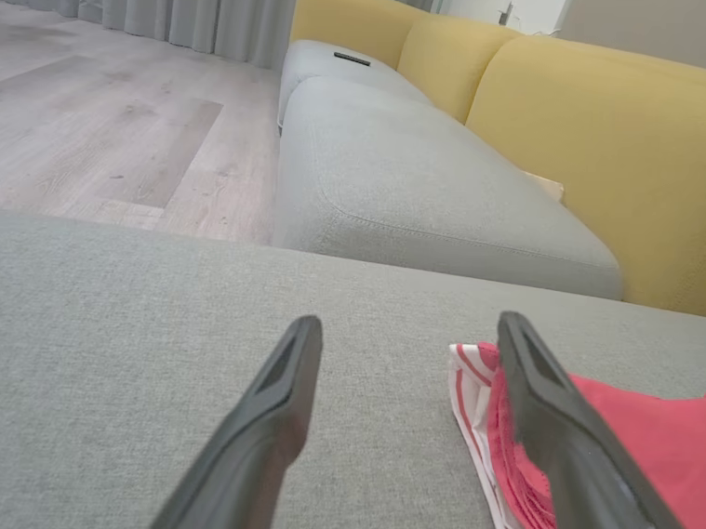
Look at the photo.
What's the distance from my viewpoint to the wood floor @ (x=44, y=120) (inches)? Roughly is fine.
60
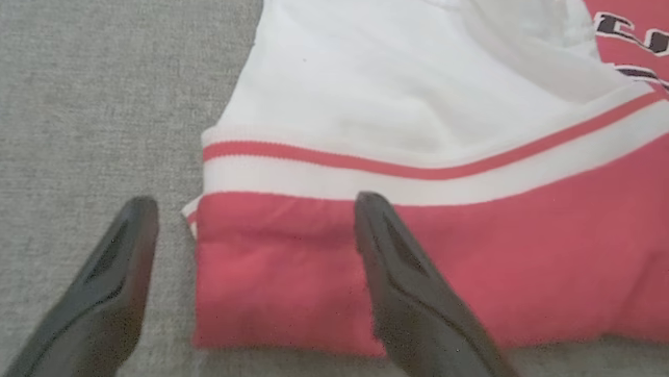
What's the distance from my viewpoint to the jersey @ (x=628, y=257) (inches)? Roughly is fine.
5
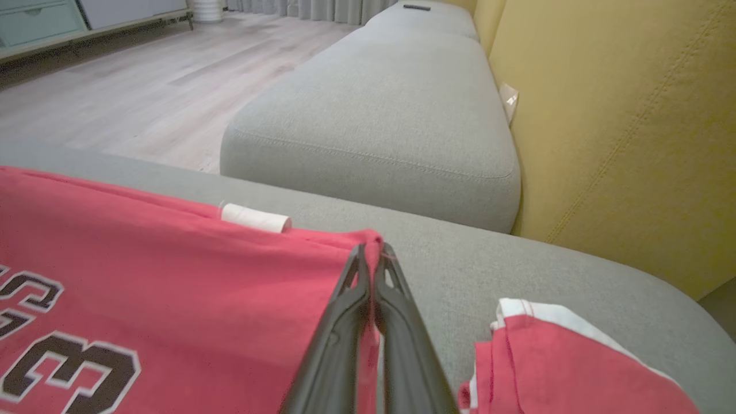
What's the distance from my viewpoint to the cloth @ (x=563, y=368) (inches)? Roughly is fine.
6
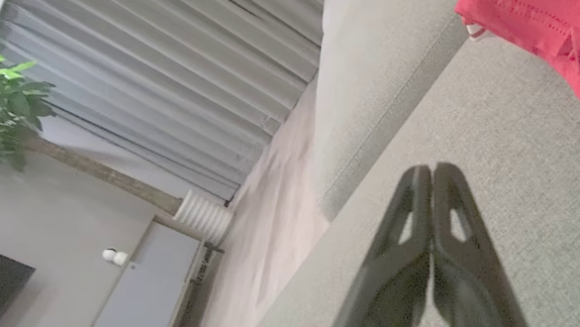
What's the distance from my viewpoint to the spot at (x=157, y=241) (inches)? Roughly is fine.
128
